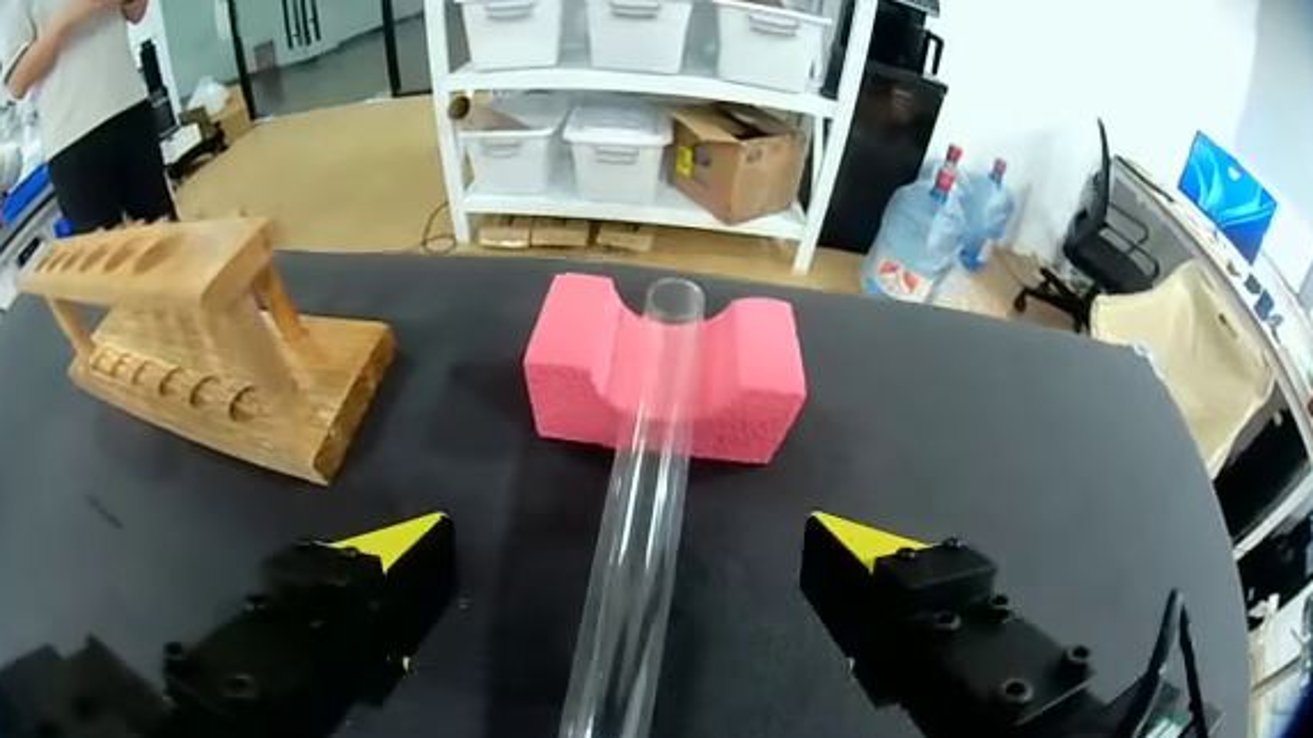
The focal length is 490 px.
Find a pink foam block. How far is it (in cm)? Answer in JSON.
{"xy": [734, 379], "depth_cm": 13.7}
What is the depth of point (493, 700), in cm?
10.0
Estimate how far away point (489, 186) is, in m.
1.433
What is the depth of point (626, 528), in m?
0.113
